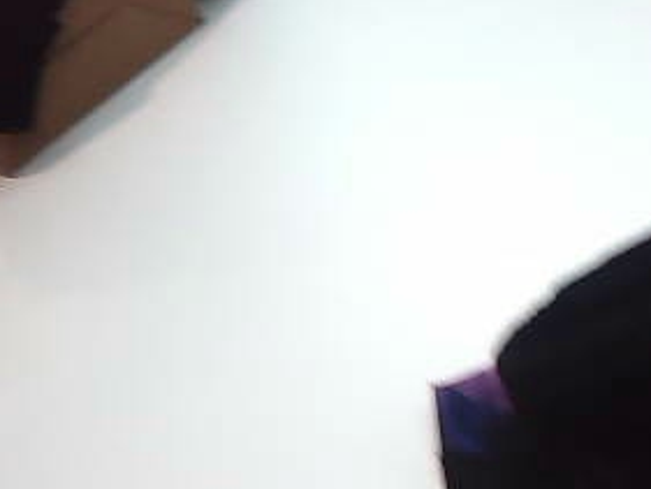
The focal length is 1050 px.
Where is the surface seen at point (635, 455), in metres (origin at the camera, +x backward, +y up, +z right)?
(-0.358, -0.074, 0.109)

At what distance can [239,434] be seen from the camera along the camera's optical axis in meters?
0.51

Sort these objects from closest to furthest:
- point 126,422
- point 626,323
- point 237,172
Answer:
1. point 626,323
2. point 126,422
3. point 237,172

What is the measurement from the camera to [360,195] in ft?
1.94

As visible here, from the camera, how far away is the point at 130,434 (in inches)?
21.32

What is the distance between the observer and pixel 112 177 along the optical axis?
0.70 m

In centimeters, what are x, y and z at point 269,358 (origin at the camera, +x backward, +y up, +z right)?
(-53.7, -5.7, -2.8)

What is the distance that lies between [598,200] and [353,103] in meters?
0.19

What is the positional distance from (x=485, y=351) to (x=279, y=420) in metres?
0.10

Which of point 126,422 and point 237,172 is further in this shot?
point 237,172

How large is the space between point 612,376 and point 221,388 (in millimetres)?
240

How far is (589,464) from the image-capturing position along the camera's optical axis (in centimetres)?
36.5

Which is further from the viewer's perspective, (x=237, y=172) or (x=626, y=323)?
(x=237, y=172)

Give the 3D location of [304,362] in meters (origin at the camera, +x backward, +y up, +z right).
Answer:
(-0.524, -0.058, -0.010)

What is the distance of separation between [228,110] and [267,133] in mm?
47

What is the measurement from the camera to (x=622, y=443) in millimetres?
360

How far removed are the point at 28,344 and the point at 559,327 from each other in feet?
1.17

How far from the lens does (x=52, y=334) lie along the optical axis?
2.043 feet

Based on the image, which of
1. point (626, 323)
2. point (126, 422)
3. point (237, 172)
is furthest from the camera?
point (237, 172)

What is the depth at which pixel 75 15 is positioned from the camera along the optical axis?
2.410 feet

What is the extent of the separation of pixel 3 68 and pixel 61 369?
0.22m

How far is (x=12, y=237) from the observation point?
705 millimetres
